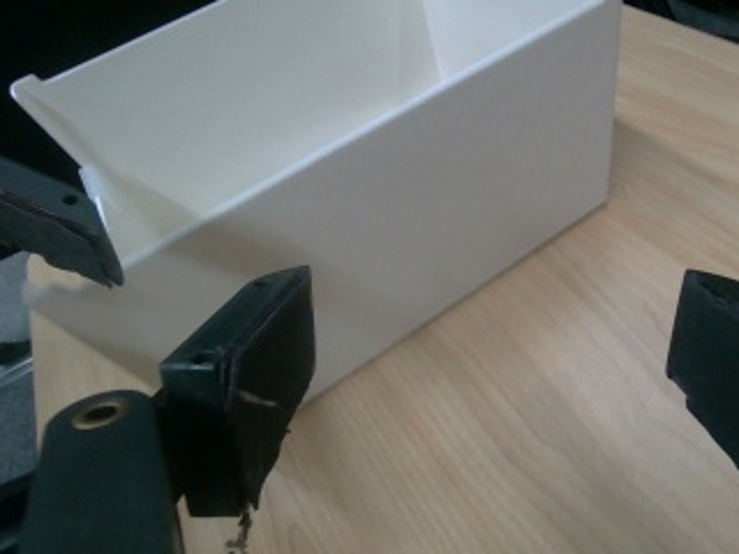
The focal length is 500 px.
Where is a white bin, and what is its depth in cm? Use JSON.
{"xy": [363, 139], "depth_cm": 20.6}
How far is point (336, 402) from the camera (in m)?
0.291
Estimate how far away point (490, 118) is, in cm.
23.7
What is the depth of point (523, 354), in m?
0.287
